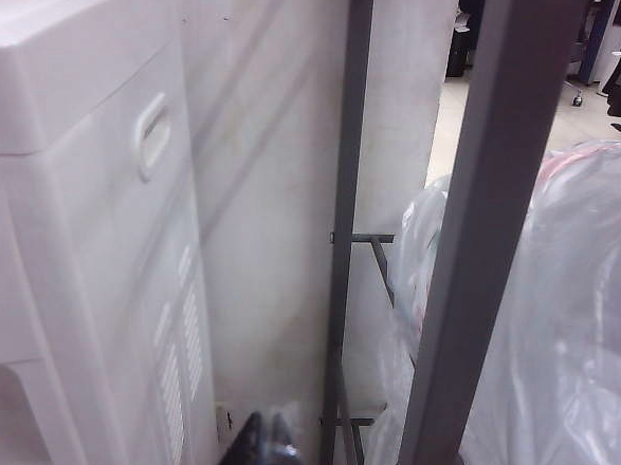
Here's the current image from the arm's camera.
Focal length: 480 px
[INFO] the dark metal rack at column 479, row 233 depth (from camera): 16 centimeters
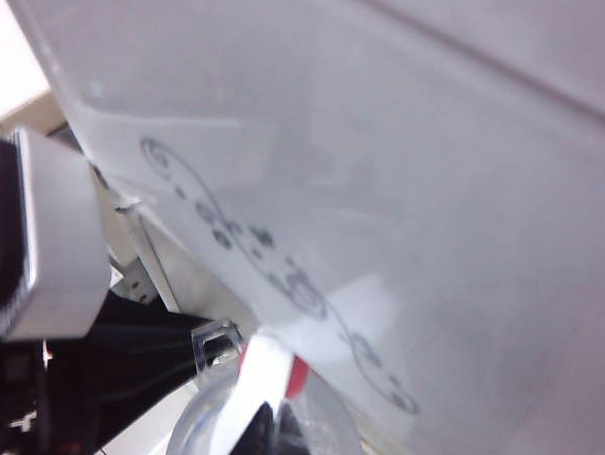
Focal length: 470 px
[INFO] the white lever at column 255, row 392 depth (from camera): 14 centimeters
